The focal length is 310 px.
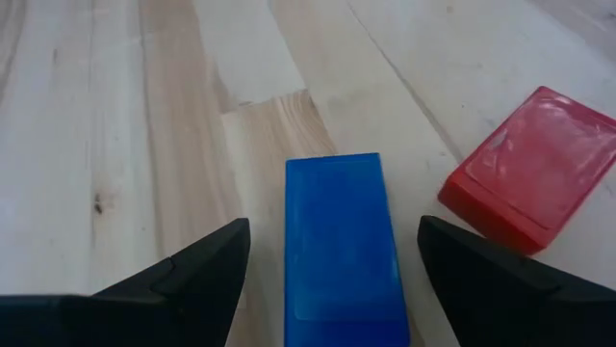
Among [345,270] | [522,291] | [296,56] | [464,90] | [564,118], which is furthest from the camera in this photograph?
[296,56]

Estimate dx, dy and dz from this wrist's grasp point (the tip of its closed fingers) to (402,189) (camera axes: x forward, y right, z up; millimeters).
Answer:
(12, 26, 14)

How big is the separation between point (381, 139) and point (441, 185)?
31 millimetres

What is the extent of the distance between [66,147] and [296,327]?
140mm

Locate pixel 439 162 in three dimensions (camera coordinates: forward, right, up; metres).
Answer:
(0.126, 0.052, 0.006)

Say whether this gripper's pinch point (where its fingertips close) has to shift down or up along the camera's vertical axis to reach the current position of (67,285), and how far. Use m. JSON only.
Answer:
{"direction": "down", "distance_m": 0.021}

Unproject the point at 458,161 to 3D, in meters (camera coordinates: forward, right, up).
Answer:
(0.126, 0.060, 0.006)

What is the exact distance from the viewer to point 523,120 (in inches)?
4.46

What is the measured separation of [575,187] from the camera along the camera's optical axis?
0.099 m

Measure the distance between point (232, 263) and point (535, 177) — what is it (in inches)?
3.94

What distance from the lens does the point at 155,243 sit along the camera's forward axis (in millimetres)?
119

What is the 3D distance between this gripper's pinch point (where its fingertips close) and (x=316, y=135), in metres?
0.048

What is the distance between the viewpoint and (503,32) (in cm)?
16.3

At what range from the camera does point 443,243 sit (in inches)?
3.54

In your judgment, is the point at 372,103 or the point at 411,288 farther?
the point at 372,103

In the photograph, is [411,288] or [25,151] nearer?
[411,288]

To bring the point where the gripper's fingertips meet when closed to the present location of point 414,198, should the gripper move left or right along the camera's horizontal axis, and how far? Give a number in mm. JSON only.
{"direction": "right", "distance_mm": 30}

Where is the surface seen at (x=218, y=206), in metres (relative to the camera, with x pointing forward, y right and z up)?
(0.125, -0.036, -0.012)

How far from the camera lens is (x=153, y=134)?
5.81 inches

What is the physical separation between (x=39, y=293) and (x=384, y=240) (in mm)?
125

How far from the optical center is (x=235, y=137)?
0.142m

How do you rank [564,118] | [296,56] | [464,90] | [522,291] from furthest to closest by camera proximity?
[296,56], [464,90], [564,118], [522,291]

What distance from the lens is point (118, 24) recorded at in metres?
0.198

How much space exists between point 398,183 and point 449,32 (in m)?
0.101

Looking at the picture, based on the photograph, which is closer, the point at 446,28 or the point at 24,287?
the point at 24,287

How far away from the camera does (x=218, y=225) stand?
0.395 feet

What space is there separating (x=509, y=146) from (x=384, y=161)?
44 mm
